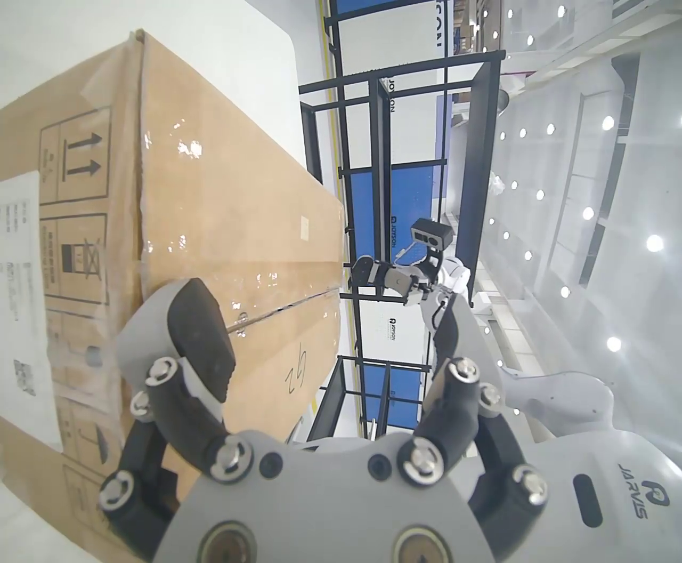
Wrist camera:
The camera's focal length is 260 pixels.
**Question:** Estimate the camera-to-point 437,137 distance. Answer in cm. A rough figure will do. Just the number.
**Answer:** 247

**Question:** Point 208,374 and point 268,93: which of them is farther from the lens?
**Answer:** point 268,93

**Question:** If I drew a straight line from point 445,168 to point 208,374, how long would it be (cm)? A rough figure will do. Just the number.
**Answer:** 306

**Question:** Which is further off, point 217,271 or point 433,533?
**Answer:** point 217,271

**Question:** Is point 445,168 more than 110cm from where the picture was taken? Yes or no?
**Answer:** Yes.

